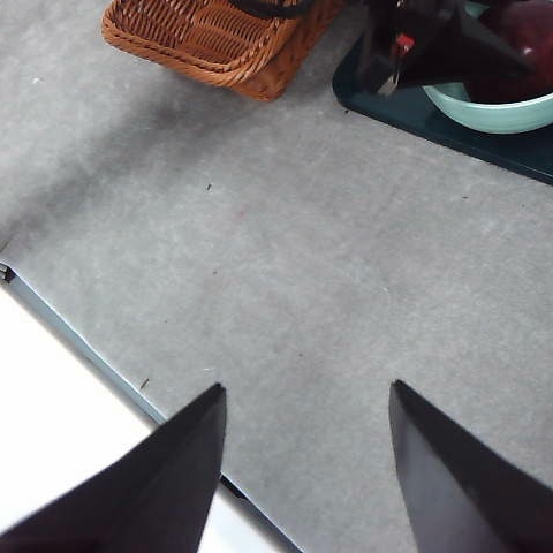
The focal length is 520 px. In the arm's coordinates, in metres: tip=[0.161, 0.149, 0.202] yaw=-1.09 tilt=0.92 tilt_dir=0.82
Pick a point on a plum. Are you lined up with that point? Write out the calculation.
Plum: at (527, 46)
Spot straight below the gripper: (445, 480)
Gap right in the picture ≈ 0.081 m
Gap up in the picture ≈ 0.209 m
Picture right, in the arm's axes = (cos(yaw), sin(yaw)) = (cos(-1.09), sin(-1.09)) = (0.462, -0.887)
Picture up, in the arm's axes = (-sin(yaw), cos(yaw)) = (0.887, 0.462)
Move = gap right × picture right + gap up × picture up = 0.081 × (0.462, -0.887) + 0.209 × (0.887, 0.462) = (0.223, 0.025) m
Target = tip + move = (0.161, 0.149) + (0.223, 0.025) = (0.384, 0.174) m
Distance to move = √(0.223² + 0.025²) = 0.224 m
Lined up (within 0.02 m)? 0.224 ≥ 0.02, so no
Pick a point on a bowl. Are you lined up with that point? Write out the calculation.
Bowl: at (550, 110)
Spot straight below the gripper: (445, 480)
Gap right in the picture ≈ 0.086 m
Gap up in the picture ≈ 0.178 m
Picture right, in the arm's axes = (cos(yaw), sin(yaw)) = (cos(-1.09), sin(-1.09)) = (0.462, -0.887)
Picture up, in the arm's axes = (-sin(yaw), cos(yaw)) = (0.887, 0.462)
Move = gap right × picture right + gap up × picture up = 0.086 × (0.462, -0.887) + 0.178 × (0.887, 0.462) = (0.198, 0.006) m
Target = tip + move = (0.161, 0.149) + (0.198, 0.006) = (0.359, 0.155) m
Distance to move = √(0.198² + 0.006²) = 0.198 m
Lined up (within 0.02 m)? 0.198 ≥ 0.02, so no
